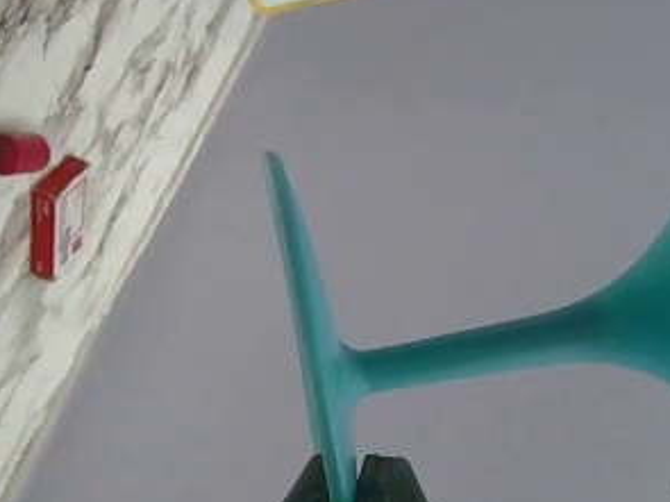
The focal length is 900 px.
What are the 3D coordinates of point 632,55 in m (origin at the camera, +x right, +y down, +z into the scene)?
(0.278, -0.182, 0.842)

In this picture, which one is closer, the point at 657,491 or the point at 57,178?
the point at 57,178

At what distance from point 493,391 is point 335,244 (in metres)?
0.19

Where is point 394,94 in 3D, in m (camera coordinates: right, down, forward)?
(0.054, -0.139, 0.826)

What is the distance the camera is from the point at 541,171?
2.649 ft

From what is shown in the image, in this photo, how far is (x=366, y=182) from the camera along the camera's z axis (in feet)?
2.63

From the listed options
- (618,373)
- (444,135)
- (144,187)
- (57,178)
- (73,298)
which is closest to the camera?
(57,178)

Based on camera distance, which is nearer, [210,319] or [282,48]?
[210,319]

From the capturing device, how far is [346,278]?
776 mm

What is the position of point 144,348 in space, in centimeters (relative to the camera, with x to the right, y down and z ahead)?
(-15.8, 8.2, 75.4)

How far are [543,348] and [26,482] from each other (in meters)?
0.66

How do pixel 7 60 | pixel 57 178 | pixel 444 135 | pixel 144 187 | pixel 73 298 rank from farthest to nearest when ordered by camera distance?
pixel 444 135
pixel 144 187
pixel 73 298
pixel 57 178
pixel 7 60

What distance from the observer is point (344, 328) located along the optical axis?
0.76 m

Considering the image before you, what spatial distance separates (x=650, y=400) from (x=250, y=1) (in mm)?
460

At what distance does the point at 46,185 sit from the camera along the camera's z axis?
0.52m

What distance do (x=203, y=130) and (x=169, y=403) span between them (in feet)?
0.77

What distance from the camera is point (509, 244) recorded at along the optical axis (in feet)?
2.58

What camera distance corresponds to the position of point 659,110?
827 millimetres

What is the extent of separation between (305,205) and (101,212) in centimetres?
21.2

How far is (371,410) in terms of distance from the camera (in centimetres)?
74.4

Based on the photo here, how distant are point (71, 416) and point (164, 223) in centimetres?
18.0

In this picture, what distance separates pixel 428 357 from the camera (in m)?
0.14

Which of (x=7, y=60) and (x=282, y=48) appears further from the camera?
(x=282, y=48)
